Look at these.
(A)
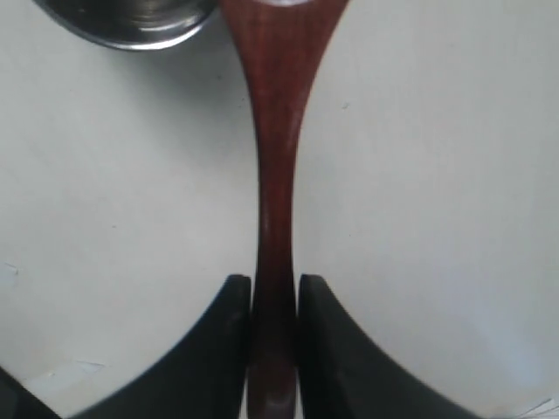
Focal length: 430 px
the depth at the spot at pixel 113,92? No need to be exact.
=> 8 inches.
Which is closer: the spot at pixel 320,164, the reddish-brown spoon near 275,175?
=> The reddish-brown spoon near 275,175.
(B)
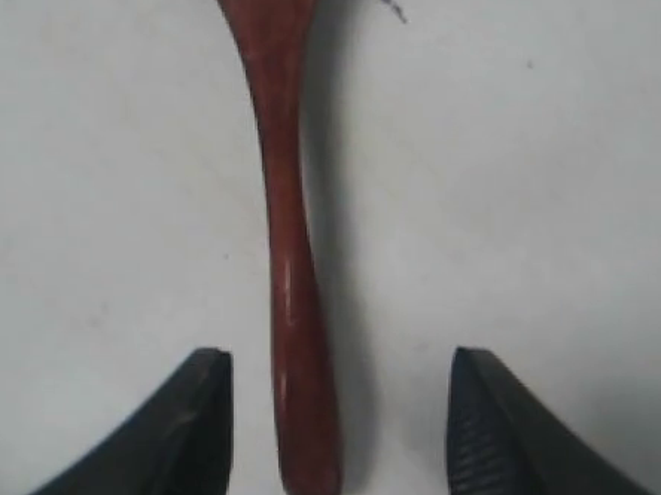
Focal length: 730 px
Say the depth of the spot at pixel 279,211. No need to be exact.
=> 6 inches.
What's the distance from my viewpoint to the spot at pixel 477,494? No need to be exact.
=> 4 inches.
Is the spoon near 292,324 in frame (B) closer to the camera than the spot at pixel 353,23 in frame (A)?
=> Yes.
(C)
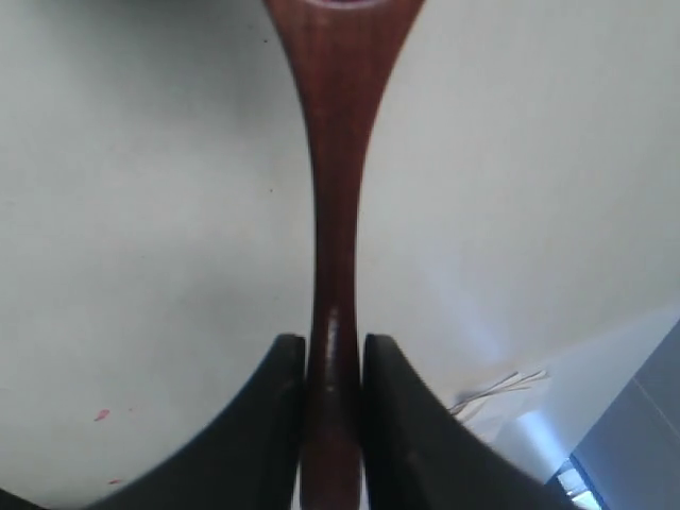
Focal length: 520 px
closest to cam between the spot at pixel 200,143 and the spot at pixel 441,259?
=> The spot at pixel 200,143.
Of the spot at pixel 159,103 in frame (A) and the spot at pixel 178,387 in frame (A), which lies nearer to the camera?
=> The spot at pixel 178,387 in frame (A).
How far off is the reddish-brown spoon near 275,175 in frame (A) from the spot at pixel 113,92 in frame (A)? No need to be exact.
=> 6 inches.
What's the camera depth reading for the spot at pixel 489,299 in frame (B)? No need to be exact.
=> 7 inches.
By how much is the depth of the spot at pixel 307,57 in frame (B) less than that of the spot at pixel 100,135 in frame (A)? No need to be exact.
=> 3 inches.
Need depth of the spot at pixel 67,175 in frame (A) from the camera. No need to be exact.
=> 9 inches.
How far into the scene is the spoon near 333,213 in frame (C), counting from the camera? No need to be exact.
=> 4 inches.
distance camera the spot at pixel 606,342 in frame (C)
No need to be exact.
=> 24 inches.
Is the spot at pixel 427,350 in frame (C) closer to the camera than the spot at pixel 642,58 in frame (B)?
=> No.
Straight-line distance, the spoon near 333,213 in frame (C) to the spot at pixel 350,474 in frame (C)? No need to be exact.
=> 2 inches.
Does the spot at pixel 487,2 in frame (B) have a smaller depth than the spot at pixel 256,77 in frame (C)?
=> Yes.
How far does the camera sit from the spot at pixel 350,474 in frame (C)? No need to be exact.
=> 4 inches.
